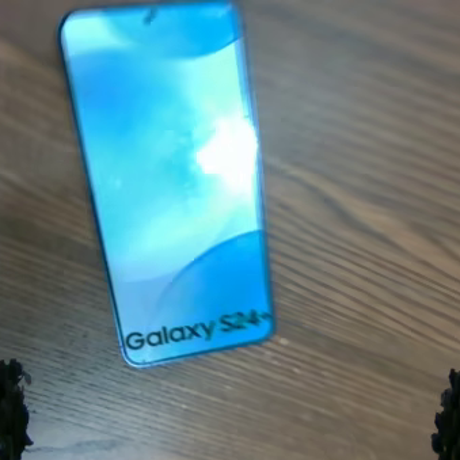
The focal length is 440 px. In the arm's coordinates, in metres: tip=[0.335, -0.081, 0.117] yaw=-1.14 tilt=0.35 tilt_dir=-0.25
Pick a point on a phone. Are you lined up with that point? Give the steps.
Phone: pixel (154, 59)
Going straight down, the gripper lands at: (181, 271)
Error right in the image ≈ -0.010 m
Error up in the image ≈ 0.093 m
Image right, in the arm's axes = (cos(yaw), sin(yaw)) = (cos(-1.14), sin(-1.14)) = (0.418, -0.909)
Image up, in the arm's axes = (-sin(yaw), cos(yaw)) = (0.909, 0.418)
Move = error right · image right + error up · image up = -0.010 · (0.418, -0.909) + 0.093 · (0.909, 0.418) = (0.080, 0.048) m
New position = tip + move = (0.335, -0.081) + (0.080, 0.048) = (0.415, -0.033) m
Distance to move = √(0.080² + 0.048²) = 0.093 m
Lined up (within 0.02 m)? 0.093 ≥ 0.02, so no
